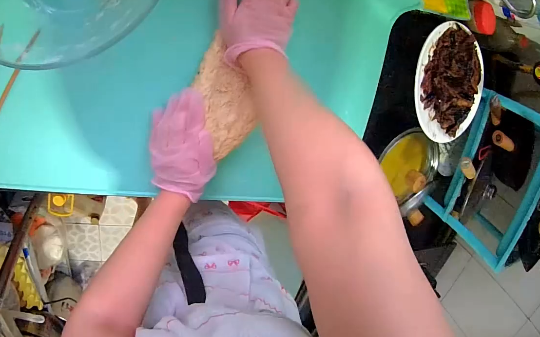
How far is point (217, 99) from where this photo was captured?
1.336 feet

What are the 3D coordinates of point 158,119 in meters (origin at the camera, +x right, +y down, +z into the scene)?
(-0.151, -0.068, 0.389)

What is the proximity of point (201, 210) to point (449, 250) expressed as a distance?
776mm

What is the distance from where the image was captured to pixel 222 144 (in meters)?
0.41

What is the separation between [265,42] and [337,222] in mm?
248

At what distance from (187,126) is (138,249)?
169mm

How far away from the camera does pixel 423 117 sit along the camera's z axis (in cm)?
47.7

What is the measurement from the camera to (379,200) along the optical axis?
23.3 centimetres

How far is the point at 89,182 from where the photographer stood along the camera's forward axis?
39.6cm

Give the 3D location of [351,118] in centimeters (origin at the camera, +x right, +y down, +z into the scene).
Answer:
(14.7, -8.8, 51.8)

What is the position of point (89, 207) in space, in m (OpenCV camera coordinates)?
(-0.662, 0.144, 0.963)

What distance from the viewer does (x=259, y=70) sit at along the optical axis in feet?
1.15

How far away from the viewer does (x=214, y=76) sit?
386 mm

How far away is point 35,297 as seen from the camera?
2.195ft

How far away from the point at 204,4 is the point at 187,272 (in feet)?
1.29

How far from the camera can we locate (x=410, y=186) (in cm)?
56.9

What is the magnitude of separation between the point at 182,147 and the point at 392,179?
0.42m
